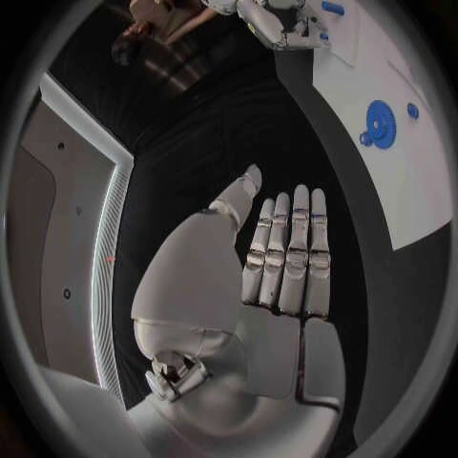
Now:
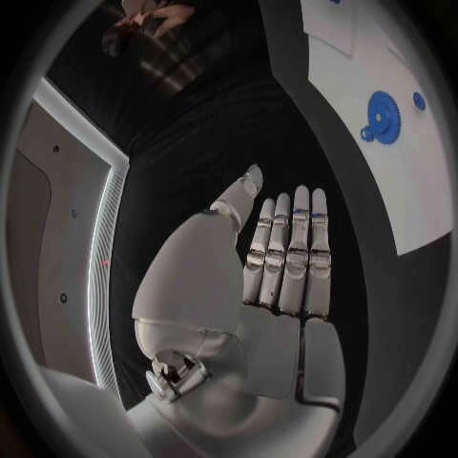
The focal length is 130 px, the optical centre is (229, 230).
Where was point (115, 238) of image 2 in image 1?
[120, 235]
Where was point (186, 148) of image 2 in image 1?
[191, 148]
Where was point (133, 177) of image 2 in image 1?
[137, 176]
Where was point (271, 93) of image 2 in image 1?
[275, 94]
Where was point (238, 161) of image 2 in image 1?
[242, 162]
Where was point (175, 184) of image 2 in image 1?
[180, 183]
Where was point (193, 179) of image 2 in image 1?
[198, 179]
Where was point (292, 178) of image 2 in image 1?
[292, 179]
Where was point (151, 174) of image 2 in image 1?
[155, 172]
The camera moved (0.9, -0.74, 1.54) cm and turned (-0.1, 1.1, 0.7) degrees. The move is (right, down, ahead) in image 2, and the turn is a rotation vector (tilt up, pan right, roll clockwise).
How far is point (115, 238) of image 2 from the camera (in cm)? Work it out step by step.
In image 1: (120, 235)
Lens distortion: too large to triangulate
Depth by eye: about 123.0 cm
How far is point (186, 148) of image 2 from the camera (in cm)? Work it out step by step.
In image 1: (191, 148)
Lens distortion: too large to triangulate
Depth by eye: about 90.1 cm
